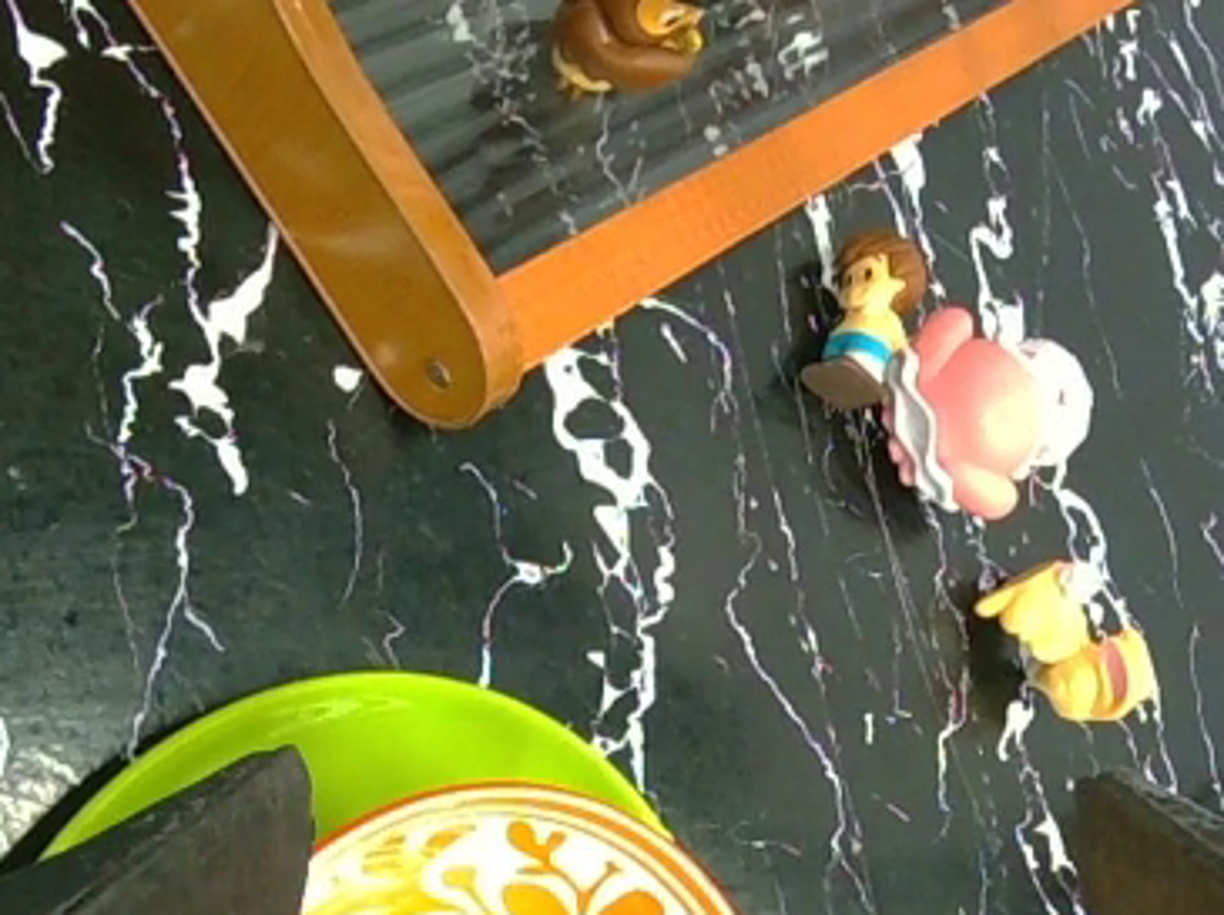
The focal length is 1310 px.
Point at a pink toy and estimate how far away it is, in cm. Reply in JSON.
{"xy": [984, 410], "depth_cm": 35.7}
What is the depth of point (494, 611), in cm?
28.8
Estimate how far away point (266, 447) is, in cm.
26.2
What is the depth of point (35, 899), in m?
0.095
